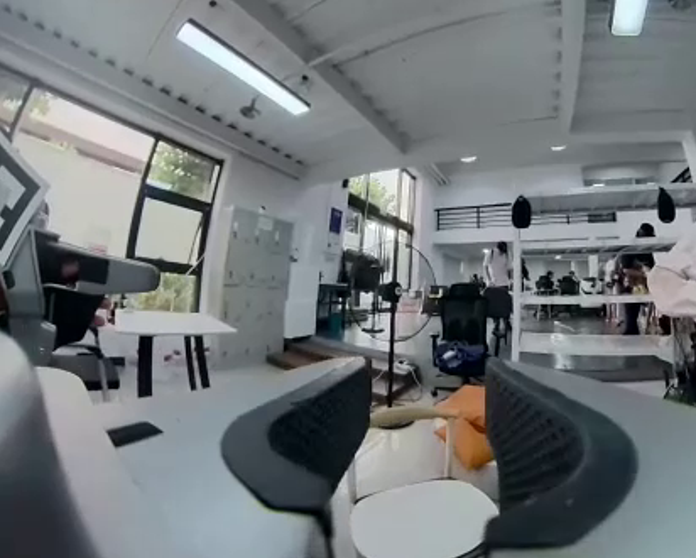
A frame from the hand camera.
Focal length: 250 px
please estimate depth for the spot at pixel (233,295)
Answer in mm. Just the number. 3263
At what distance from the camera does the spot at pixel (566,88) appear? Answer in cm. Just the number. 125.8
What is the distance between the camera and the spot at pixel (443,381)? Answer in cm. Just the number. 262.3
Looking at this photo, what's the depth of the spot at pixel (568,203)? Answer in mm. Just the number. 1622
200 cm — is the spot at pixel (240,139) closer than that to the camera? no
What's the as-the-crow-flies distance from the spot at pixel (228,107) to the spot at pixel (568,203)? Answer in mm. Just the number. 3902
